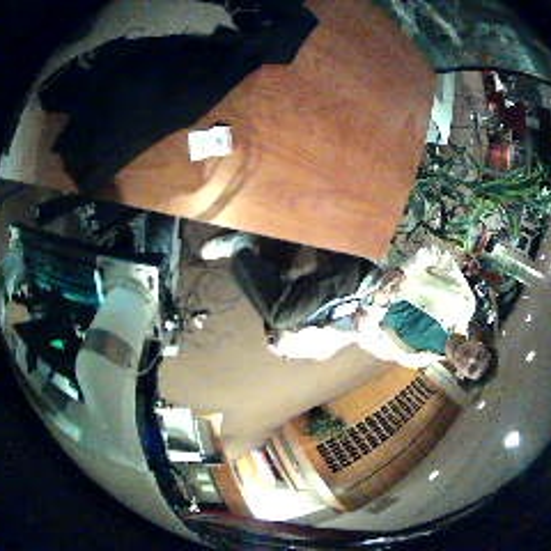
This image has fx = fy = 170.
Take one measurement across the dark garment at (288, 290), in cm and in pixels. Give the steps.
True size ≈ 46.1 cm
Endpoints: (243, 289), (353, 292)
Size in the image = √((353 − 243)² + (292 − 289)²) = 110 px
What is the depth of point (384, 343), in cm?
67.2
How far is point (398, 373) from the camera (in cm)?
325.7
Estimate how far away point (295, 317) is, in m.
0.610
